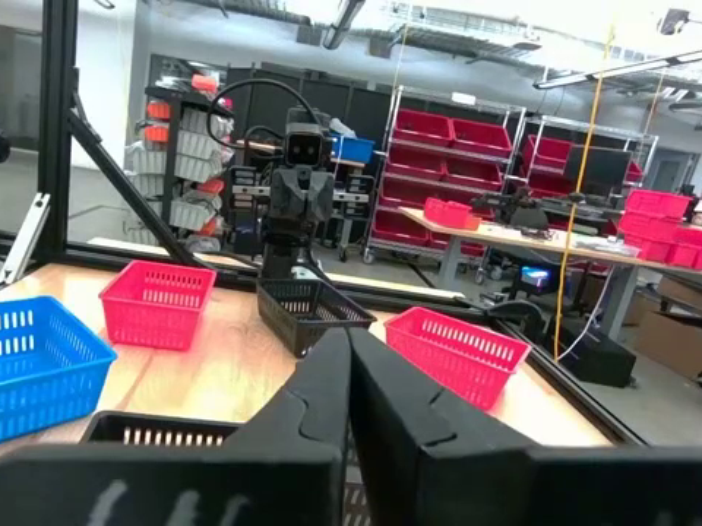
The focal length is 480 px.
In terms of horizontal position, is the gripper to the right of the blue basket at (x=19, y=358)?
yes

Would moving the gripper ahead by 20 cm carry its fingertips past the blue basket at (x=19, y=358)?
no

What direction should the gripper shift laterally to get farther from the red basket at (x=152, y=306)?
right

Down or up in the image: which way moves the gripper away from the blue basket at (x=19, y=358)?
up

